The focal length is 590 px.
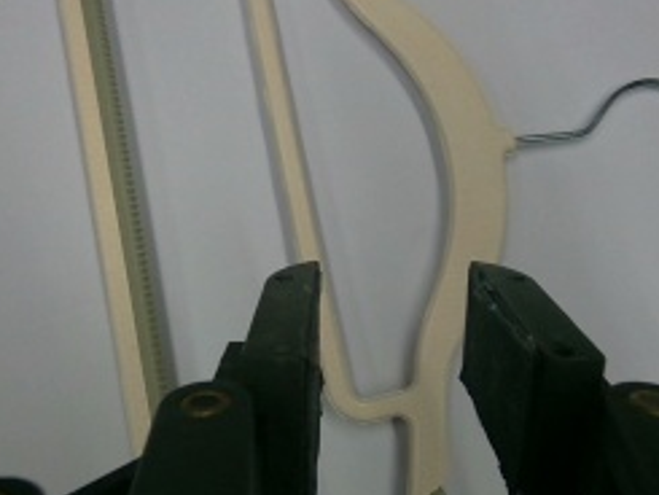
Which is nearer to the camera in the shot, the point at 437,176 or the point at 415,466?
the point at 415,466

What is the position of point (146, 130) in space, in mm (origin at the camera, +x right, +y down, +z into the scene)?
(-57, -37, 186)

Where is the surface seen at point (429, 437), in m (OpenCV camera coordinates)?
(0.030, 0.057, 0.172)

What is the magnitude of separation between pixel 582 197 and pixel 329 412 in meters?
0.110

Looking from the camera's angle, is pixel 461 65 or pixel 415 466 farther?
pixel 461 65

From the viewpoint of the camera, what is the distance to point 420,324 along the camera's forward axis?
182 millimetres

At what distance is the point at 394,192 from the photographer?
0.189m

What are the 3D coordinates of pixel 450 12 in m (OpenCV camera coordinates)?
(0.042, -0.081, 0.204)

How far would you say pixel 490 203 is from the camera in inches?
7.43

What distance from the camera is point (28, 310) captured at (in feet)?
0.567

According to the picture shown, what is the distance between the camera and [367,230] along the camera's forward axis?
186 millimetres

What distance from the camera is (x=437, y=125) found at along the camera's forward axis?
19.4cm

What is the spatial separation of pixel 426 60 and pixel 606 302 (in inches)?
3.91

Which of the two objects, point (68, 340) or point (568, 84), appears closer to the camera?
point (68, 340)

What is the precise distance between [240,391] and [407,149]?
135 millimetres

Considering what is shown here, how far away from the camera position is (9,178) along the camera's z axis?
180mm

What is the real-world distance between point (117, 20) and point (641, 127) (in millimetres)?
180

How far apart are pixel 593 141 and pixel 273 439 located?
0.170m

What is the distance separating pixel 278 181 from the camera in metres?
0.187

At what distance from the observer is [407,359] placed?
0.179 meters

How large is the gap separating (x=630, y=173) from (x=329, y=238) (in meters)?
0.106
